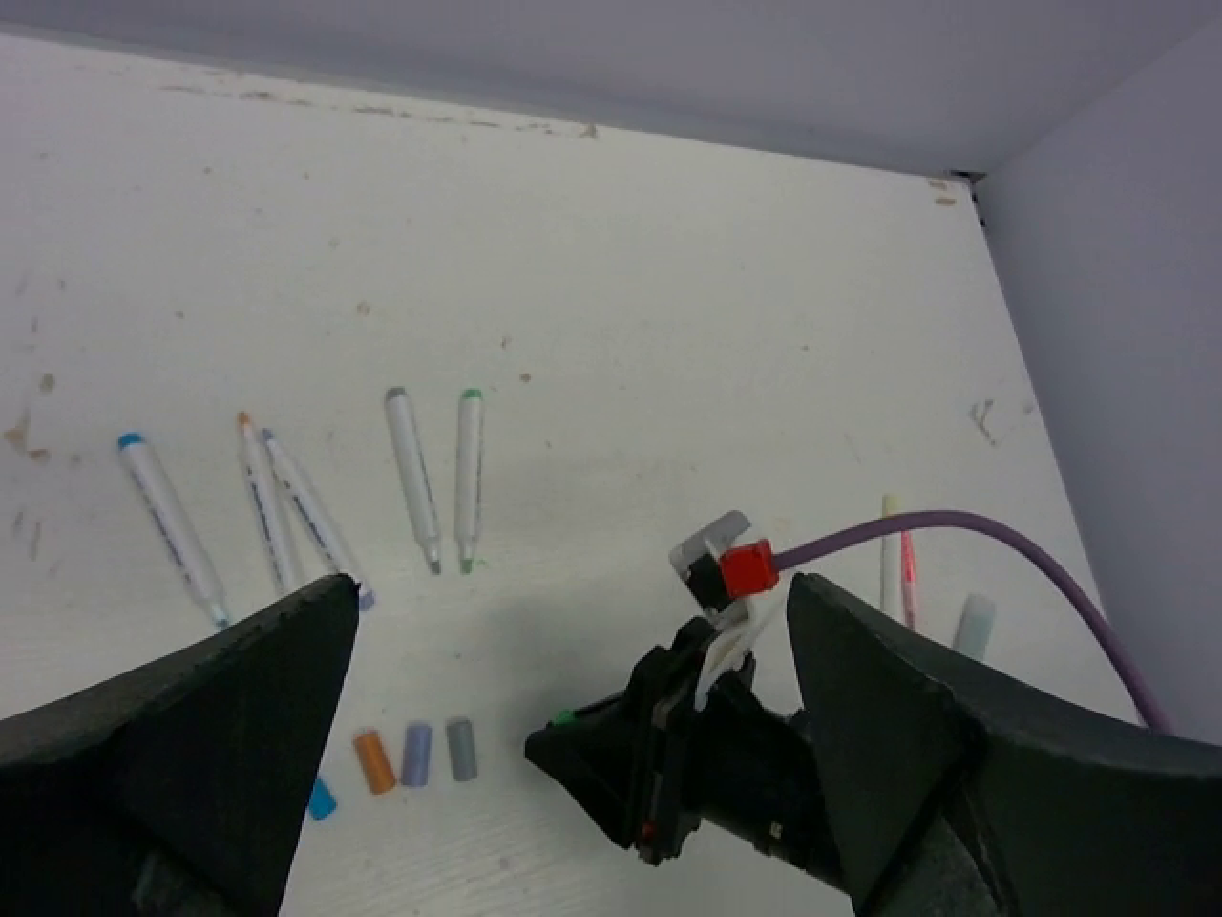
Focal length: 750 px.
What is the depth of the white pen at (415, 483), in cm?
44.0
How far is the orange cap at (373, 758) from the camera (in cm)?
37.5
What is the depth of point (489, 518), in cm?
45.1
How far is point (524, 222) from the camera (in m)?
0.522
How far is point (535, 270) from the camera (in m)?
0.515
